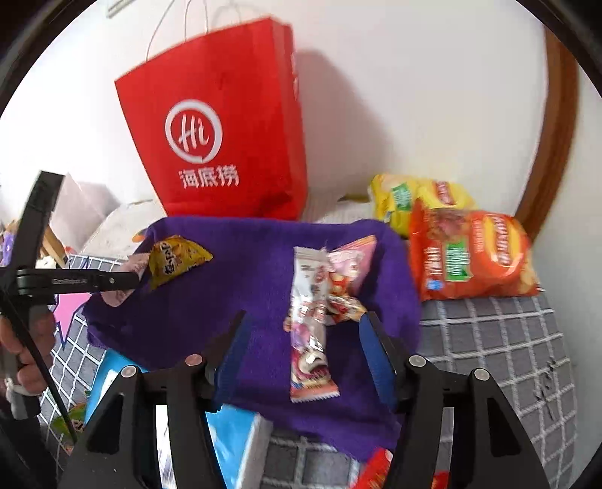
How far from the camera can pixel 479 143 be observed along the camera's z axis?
280mm

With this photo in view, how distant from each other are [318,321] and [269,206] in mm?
178

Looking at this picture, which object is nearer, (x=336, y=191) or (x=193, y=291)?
(x=193, y=291)

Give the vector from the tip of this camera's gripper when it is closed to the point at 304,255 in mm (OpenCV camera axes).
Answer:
(-2, -37, 42)

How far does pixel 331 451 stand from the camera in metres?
0.131

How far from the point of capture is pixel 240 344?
0.092 metres

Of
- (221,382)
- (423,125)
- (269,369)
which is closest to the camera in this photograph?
(221,382)

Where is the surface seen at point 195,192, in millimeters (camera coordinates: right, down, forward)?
(-155, -89, 289)

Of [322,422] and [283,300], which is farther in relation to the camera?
[283,300]

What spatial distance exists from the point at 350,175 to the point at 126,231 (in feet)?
1.468

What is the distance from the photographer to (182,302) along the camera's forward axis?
23.8 centimetres

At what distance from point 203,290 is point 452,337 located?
0.275 metres

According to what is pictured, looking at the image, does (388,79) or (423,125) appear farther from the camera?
(423,125)

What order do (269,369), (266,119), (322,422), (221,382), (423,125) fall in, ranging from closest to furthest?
1. (221,382)
2. (322,422)
3. (269,369)
4. (266,119)
5. (423,125)

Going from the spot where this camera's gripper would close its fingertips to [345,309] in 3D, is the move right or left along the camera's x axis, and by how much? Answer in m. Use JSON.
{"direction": "right", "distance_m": 0.030}

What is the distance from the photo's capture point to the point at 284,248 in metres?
0.275

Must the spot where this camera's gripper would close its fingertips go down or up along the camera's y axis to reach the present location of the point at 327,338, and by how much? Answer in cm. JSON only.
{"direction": "down", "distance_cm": 3.9}

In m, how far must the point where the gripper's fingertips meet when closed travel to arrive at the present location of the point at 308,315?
0.037

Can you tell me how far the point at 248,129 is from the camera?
217 millimetres

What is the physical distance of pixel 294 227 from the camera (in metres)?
0.271

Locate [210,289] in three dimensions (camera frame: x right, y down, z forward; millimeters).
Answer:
(-110, 39, 250)

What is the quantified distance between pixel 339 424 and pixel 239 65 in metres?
0.312

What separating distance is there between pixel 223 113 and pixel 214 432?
27.9 cm

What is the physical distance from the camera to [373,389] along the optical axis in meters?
0.157

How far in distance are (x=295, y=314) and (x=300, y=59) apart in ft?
1.087

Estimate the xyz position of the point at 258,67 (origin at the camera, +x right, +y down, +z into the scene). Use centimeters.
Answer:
(-4.6, -18.0, 16.4)

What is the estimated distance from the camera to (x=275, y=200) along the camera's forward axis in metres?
0.284
